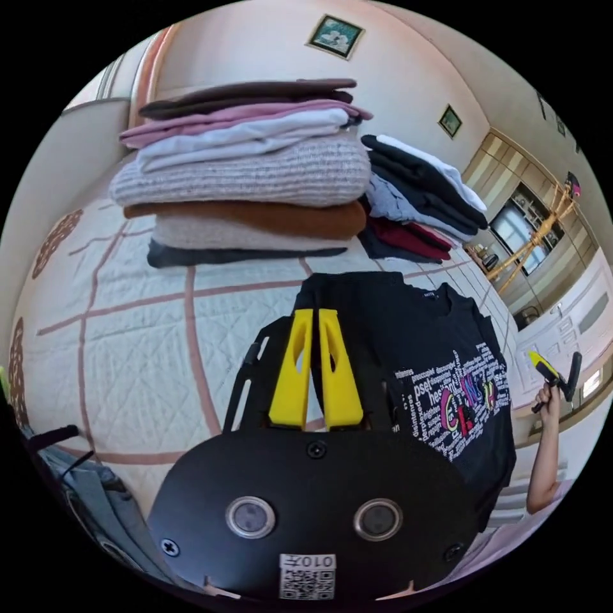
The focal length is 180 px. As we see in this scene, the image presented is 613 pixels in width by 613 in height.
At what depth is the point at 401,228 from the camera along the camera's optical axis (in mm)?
351

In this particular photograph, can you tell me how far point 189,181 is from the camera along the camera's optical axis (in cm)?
12.8

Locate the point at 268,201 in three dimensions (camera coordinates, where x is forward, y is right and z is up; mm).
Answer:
(192, -51, 137)

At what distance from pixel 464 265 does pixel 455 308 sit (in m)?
0.54

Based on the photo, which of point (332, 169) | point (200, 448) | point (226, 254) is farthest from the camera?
point (226, 254)

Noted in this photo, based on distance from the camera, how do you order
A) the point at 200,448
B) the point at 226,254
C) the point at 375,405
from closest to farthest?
the point at 200,448 → the point at 375,405 → the point at 226,254

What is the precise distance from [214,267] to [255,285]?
78 mm

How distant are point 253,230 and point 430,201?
13.00 inches

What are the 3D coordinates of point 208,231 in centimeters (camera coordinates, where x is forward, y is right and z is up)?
(19.8, -13.3, 10.7)

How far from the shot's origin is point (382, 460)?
42 mm

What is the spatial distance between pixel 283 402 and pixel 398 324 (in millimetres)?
281

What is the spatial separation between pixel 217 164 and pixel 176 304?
18.7cm

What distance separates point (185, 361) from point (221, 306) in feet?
0.29

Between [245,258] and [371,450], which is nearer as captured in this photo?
[371,450]

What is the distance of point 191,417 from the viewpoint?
15.2 centimetres

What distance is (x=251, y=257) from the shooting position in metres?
0.27

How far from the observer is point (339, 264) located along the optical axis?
35.4 cm

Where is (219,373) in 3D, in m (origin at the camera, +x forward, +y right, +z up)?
(0.189, -0.107, -0.071)

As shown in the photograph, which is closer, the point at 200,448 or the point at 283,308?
the point at 200,448

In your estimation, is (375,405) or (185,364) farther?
(185,364)

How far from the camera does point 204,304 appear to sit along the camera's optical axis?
0.22 metres

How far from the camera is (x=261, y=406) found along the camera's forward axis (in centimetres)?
6.5

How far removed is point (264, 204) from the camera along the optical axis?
0.20 meters
